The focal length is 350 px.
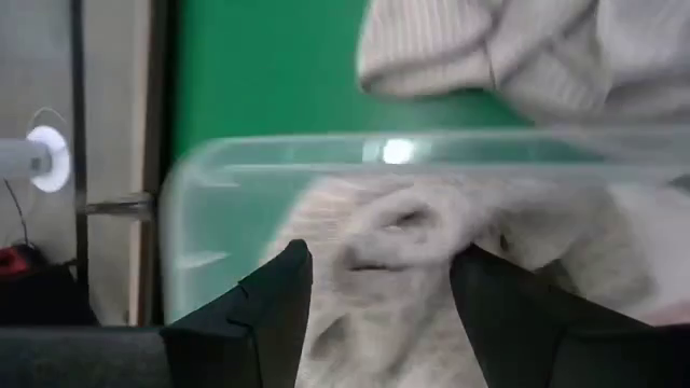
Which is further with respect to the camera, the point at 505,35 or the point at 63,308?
the point at 63,308

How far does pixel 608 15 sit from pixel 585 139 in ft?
0.232

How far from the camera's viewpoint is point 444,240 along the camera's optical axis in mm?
97

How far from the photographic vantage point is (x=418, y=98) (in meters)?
0.252

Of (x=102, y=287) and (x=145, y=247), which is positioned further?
(x=102, y=287)

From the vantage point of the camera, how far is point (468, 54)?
0.717 ft

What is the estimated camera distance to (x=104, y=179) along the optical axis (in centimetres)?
149.0

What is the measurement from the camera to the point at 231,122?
30.5 cm

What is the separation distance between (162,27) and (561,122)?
0.324 meters

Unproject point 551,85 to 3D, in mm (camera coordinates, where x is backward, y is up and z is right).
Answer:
(-203, 65, 119)

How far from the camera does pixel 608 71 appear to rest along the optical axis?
17.7 centimetres

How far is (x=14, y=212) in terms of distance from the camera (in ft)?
5.549

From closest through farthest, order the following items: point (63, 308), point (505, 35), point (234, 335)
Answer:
1. point (234, 335)
2. point (505, 35)
3. point (63, 308)

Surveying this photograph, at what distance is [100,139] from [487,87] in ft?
5.581

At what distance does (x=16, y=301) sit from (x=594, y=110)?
6.240 ft

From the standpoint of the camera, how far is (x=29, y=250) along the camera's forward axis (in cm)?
164.5

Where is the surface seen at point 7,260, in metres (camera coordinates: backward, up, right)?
(-1.565, -0.286, -1.543)

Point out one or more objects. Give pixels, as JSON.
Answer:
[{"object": "white towels", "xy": [410, 233]}]
